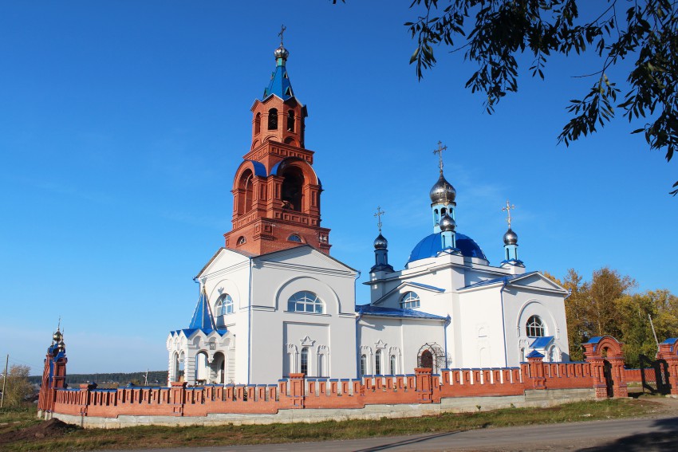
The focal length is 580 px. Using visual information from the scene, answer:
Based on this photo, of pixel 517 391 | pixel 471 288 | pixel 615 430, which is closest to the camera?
pixel 615 430

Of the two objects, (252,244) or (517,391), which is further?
(252,244)

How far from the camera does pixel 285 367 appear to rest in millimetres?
20984

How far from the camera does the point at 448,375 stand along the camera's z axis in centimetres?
1802

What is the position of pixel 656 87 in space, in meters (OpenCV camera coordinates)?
(3.19, -1.40, 5.89)

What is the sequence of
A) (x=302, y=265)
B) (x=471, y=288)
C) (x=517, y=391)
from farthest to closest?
(x=471, y=288), (x=302, y=265), (x=517, y=391)

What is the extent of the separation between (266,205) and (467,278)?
1081 cm

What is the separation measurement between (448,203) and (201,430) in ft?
62.4

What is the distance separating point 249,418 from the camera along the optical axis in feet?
53.4

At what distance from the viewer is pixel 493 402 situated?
60.5 ft

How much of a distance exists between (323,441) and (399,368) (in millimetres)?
12017

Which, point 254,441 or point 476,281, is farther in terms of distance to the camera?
point 476,281

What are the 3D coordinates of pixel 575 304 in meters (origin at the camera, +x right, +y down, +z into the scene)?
(16.37, 5.47, 40.47)

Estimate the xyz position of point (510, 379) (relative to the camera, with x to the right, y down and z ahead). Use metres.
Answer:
(5.59, 5.00, 19.00)

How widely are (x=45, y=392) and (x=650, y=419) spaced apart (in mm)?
19216

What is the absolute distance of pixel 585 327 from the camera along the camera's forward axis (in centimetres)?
4088

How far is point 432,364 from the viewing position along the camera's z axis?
25.5 m

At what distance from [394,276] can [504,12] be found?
80.0ft

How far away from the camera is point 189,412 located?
53.9ft

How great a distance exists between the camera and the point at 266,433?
14.0 m

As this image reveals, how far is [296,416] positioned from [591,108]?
41.8ft

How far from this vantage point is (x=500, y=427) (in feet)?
47.0

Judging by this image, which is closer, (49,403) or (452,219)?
(49,403)
